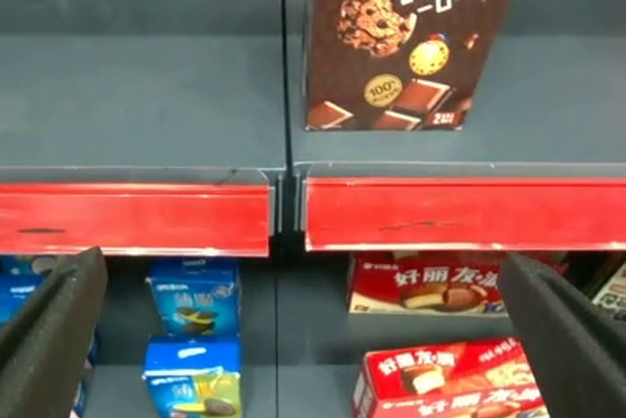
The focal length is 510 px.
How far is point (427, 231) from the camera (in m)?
0.284
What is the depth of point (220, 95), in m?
0.318
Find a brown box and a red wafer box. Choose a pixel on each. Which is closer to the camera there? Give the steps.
Brown box: pixel (394, 49), depth ≈ 25.2 cm
Red wafer box: pixel (433, 390), depth ≈ 52.5 cm
Comparison: 25.2 < 52.5
Answer: brown box
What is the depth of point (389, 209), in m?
0.278
